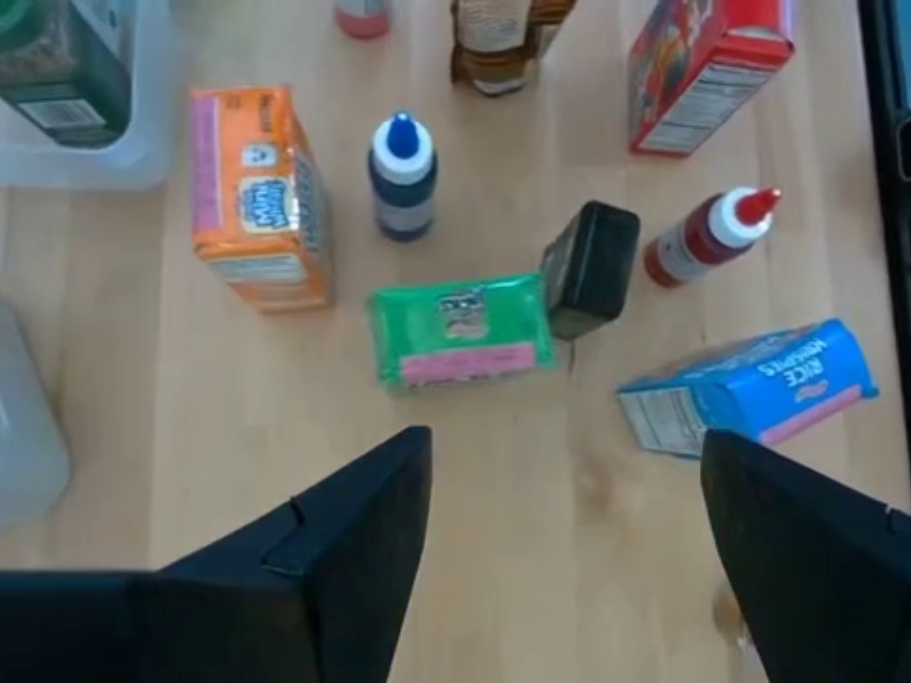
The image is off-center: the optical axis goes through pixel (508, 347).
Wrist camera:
[request] Quick one: the green packet relative to the gripper fingertips, in m, axes x right, y down, z forward?
[reply] (-0.030, -0.026, 0.134)
[request] From the spot where the gripper fingertips meet, where is the red-capped bottle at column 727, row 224? I want three numbers in m, along the camera axes x right, y down, z forward.
[reply] (0.099, -0.080, 0.195)
